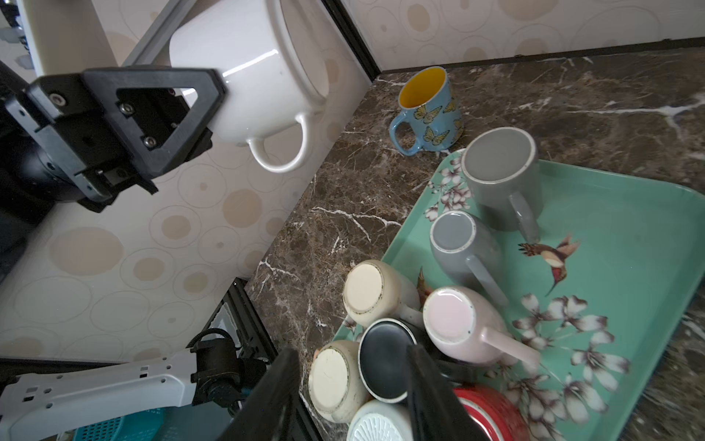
### Is the blue butterfly mug near (427, 114) to the right or left of the gripper in the image?
a. left
b. right
b.

### To reach the green flowered tray near (610, 248), which is stationary, would the blue butterfly mug near (427, 114) move closer to the camera or farther from the camera?
a. farther
b. closer
b.

### Left or right: which lateral move takes the gripper away from the green flowered tray near (610, 248)?
a. left
b. right
a.

